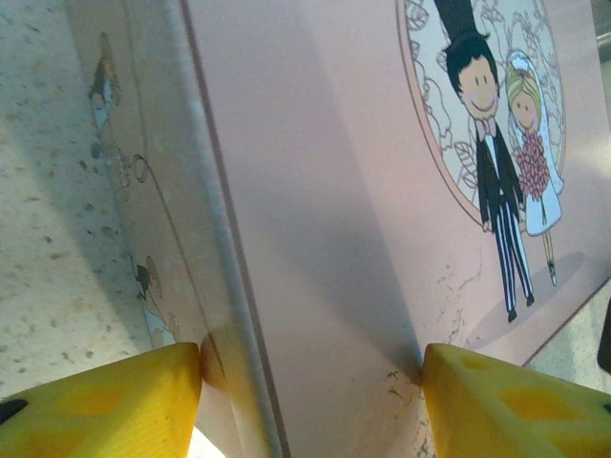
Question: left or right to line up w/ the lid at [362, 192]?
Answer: Right

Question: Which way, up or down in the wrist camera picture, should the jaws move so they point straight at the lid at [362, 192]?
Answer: Up

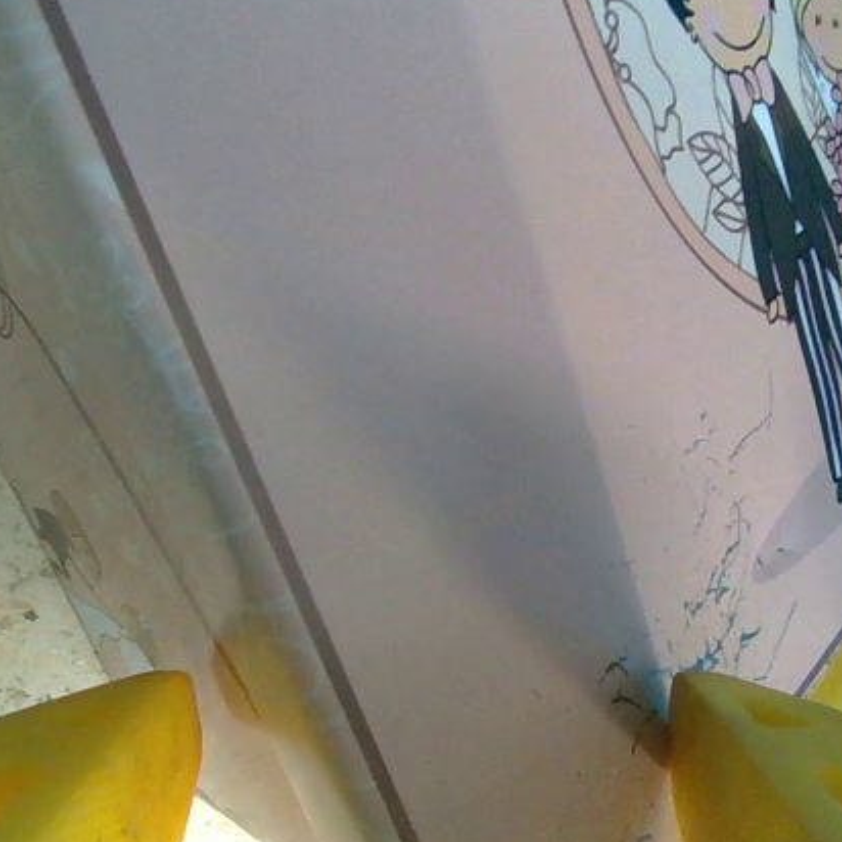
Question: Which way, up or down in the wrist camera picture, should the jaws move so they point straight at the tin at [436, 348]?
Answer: Up

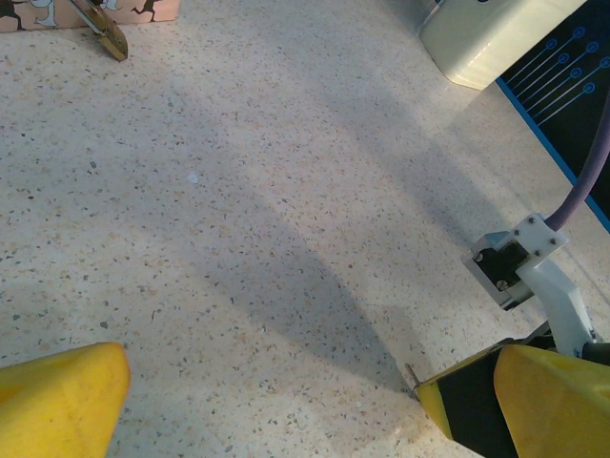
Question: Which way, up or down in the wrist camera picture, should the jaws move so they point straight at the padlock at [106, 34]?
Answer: Up

